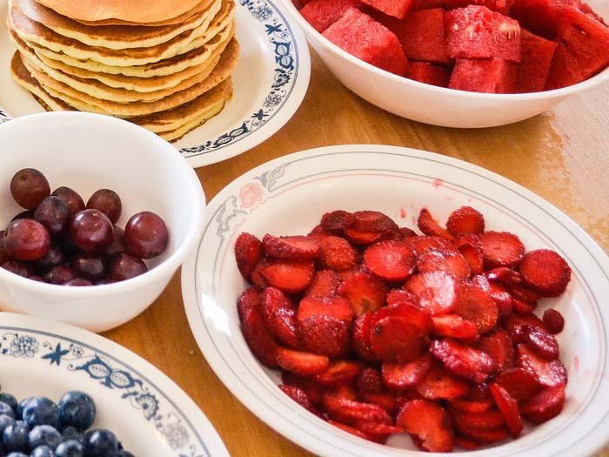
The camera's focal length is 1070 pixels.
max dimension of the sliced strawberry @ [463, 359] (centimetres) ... 3
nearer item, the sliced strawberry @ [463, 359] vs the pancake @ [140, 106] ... sliced strawberry
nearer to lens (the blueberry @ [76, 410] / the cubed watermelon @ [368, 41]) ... blueberry
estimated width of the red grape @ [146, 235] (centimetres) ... 2
